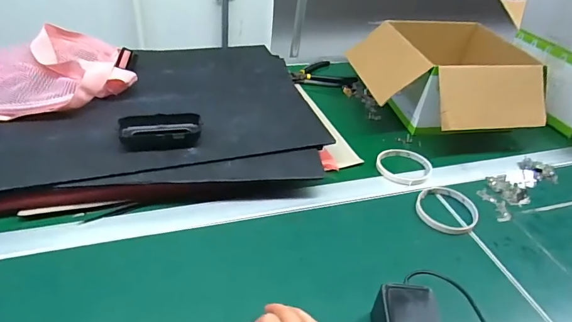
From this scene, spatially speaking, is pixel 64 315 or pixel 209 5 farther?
pixel 209 5

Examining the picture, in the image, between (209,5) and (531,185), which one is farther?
(209,5)

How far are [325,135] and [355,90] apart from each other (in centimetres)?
25.5

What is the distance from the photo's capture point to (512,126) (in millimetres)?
649

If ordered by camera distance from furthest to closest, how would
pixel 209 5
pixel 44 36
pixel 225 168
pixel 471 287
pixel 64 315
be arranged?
pixel 209 5
pixel 44 36
pixel 225 168
pixel 471 287
pixel 64 315

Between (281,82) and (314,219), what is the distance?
30.9 cm

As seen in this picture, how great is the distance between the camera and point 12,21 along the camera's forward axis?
1.026m

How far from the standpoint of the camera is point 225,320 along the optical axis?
1.464ft

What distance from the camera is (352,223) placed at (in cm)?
53.5

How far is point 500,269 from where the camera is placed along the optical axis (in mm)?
493

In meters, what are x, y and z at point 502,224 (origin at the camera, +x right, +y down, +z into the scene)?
(0.301, 0.088, 0.555)

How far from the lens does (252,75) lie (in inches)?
29.48

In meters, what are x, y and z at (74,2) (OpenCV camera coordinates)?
(-0.599, -0.450, 1.131)

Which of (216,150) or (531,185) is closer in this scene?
(216,150)

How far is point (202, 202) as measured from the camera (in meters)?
0.529

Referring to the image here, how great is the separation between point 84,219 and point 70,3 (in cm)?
89.6

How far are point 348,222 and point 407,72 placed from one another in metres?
0.273

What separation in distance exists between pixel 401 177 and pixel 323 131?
0.137m

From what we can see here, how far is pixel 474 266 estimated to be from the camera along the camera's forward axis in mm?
490

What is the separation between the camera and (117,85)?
1.988ft

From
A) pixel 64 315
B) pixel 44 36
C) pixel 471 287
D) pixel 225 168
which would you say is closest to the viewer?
pixel 64 315

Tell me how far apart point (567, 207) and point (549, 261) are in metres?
0.133

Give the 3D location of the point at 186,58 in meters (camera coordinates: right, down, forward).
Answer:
(-0.187, -0.193, 0.750)
